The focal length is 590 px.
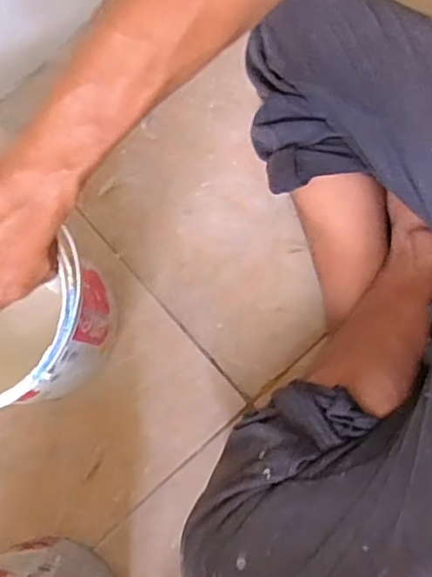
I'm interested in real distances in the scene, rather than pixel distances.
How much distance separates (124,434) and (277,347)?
189 millimetres

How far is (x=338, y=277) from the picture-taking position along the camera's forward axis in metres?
0.603

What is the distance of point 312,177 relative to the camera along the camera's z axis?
0.568 meters

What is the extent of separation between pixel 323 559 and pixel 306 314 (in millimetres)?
272

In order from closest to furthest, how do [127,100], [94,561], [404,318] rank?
[127,100] < [404,318] < [94,561]

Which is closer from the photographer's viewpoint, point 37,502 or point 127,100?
point 127,100

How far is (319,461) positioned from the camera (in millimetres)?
479

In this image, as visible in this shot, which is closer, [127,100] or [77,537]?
[127,100]

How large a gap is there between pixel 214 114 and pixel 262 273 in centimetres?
19.4

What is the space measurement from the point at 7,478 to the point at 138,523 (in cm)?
14.7

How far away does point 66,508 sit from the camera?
63.5 centimetres

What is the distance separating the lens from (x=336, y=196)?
577 millimetres

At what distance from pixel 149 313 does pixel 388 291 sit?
0.842ft

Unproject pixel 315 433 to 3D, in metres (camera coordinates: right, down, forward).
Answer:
(0.083, 0.119, 0.487)

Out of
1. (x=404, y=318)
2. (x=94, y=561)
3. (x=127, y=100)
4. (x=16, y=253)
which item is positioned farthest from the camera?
(x=94, y=561)

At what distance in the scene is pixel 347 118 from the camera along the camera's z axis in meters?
0.556

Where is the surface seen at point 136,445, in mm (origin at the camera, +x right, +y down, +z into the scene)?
(-84, 167, 643)

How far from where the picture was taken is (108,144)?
0.349 meters

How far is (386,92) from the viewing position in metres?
0.535

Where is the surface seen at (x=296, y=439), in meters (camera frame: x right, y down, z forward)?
(0.067, 0.123, 0.486)

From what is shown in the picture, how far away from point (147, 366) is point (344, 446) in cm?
24.5

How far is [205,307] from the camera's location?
65.9 centimetres

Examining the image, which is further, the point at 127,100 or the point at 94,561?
the point at 94,561
